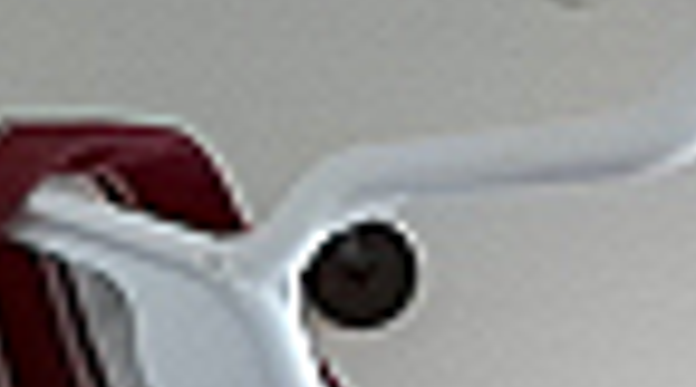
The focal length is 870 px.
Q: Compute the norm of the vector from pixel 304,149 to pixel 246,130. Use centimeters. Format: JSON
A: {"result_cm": 2.6}
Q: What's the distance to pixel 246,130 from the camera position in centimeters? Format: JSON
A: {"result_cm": 36.4}
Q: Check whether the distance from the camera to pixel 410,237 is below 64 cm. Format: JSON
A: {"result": true}
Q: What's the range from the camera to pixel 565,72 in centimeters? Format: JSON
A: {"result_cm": 36.8}
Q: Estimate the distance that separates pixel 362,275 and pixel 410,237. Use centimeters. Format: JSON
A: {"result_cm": 2.5}
